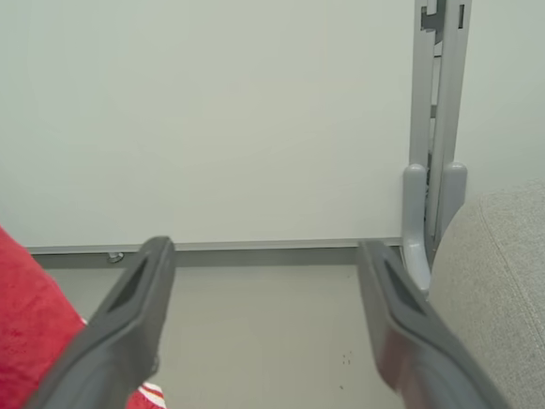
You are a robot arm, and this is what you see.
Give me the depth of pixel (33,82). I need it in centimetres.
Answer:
84.6
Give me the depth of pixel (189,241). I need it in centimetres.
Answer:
98.7
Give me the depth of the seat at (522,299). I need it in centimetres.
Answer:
40.1
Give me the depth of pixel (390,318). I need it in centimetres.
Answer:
8.6
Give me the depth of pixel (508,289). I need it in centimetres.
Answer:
42.1
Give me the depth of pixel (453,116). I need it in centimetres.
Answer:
80.0
